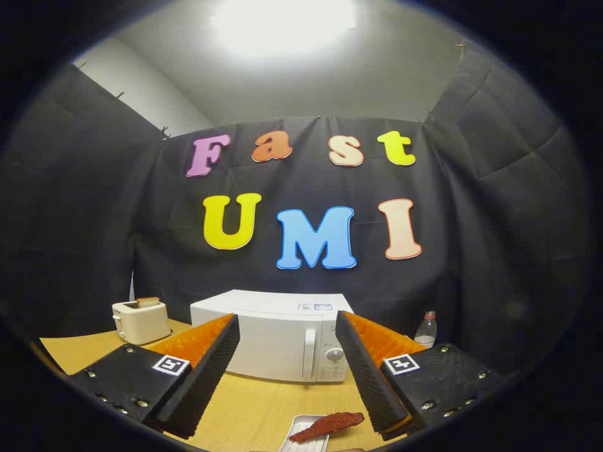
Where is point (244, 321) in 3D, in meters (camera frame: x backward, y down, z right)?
(-0.388, 0.235, -0.122)

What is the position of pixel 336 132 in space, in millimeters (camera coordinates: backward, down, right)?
(-1106, -640, 218)

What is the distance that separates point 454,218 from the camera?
733 mm

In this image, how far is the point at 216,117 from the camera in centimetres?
254.8

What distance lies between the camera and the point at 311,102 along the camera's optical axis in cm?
223.2

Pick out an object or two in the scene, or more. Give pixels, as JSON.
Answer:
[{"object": "small white tray", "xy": [306, 421]}]

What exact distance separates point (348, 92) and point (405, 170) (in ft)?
6.193

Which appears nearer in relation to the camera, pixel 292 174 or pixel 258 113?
pixel 292 174

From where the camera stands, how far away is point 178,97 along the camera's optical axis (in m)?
1.830

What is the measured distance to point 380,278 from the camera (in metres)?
0.736

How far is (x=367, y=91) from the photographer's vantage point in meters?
1.899

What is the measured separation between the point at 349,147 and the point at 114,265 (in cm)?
147.4

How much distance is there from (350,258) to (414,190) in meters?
0.481

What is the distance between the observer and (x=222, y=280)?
850 mm

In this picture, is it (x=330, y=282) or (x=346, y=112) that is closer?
(x=330, y=282)

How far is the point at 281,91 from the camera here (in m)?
2.098

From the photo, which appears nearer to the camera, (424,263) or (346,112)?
(424,263)

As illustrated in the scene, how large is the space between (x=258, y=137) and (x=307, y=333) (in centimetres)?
120.0
